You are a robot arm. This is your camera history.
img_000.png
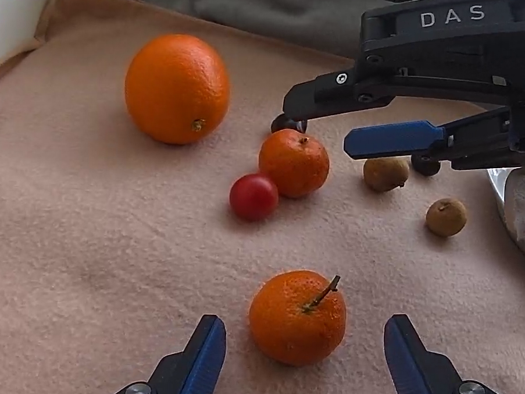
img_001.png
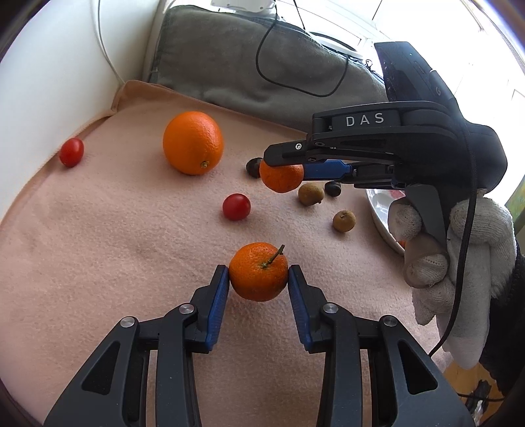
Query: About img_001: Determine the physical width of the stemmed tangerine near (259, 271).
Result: 1.3 in
